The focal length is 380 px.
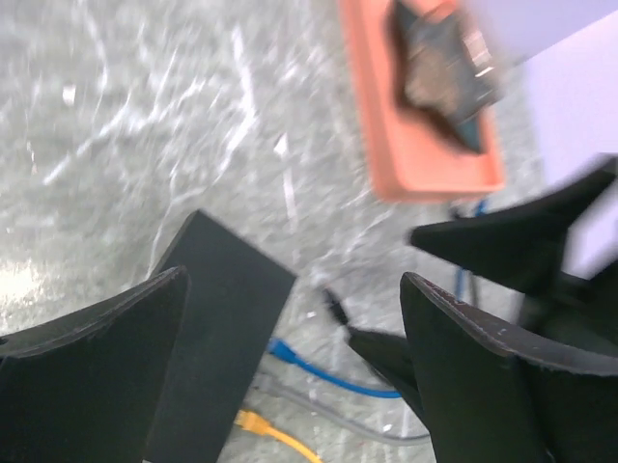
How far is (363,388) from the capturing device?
1.160 feet

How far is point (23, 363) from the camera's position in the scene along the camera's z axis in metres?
0.07

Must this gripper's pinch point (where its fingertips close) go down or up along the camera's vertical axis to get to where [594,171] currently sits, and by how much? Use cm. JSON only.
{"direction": "up", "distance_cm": 4.8}

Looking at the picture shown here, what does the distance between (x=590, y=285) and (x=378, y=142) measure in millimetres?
281

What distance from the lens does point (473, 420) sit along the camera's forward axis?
8.3 cm

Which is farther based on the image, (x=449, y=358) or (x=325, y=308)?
(x=325, y=308)

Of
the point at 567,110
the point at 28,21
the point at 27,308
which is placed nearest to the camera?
the point at 27,308

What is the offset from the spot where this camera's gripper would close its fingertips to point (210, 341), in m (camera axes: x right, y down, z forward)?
(-0.062, 0.058, 0.115)

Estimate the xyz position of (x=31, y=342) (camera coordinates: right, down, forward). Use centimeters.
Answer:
(-5.6, 2.2, 7.6)

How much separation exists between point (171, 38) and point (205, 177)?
0.415 ft

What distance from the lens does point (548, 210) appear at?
0.645ft

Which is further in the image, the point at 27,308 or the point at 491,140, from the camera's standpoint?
the point at 491,140

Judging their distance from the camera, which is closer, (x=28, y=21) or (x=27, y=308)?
(x=27, y=308)

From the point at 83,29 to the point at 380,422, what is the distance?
42.5cm

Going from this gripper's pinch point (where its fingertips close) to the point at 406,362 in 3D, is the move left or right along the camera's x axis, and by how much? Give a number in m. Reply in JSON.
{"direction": "right", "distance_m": 0.052}

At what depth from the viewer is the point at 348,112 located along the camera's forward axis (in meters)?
0.43

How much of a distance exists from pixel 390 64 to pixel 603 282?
369mm

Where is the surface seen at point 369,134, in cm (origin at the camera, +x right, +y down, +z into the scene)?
(7.1, -11.4, 43.4)

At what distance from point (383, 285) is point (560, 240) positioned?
0.22 meters

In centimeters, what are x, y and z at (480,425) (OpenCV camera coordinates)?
(3.7, 4.1, 8.0)

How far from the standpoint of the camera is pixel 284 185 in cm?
36.0

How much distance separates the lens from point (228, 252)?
0.938 feet

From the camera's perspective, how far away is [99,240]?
10.21 inches

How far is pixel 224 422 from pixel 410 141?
37.1 cm

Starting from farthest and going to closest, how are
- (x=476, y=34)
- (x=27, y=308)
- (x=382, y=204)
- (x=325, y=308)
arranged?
(x=476, y=34), (x=382, y=204), (x=325, y=308), (x=27, y=308)

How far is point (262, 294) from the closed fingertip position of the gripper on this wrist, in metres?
0.15

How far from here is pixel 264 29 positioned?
385 mm
